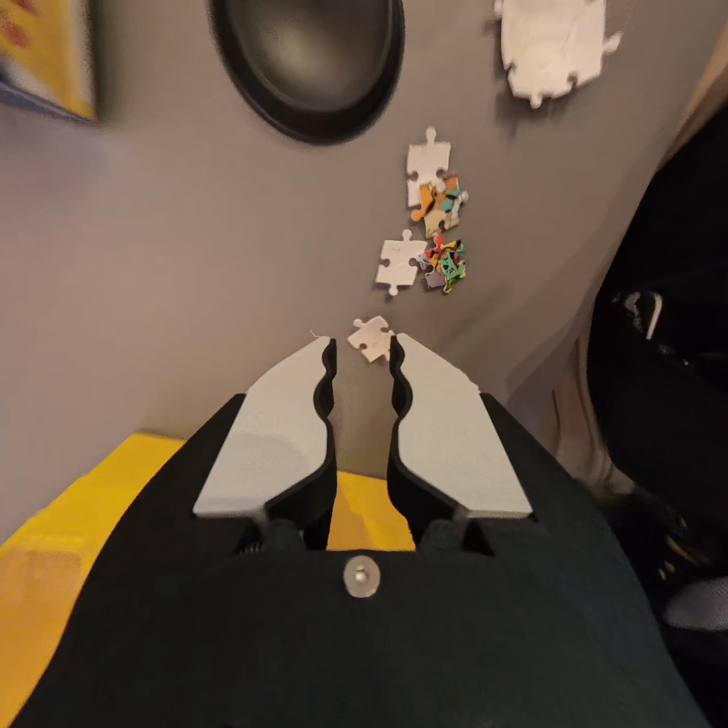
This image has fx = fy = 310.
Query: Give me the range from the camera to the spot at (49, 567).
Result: 0.15 meters or so.
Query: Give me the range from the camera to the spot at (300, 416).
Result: 0.08 meters or so.
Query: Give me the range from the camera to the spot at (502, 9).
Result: 0.16 meters or so.
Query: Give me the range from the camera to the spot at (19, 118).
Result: 0.14 meters or so.
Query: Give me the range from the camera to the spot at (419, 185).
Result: 0.18 meters or so.
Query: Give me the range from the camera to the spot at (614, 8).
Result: 0.17 meters or so.
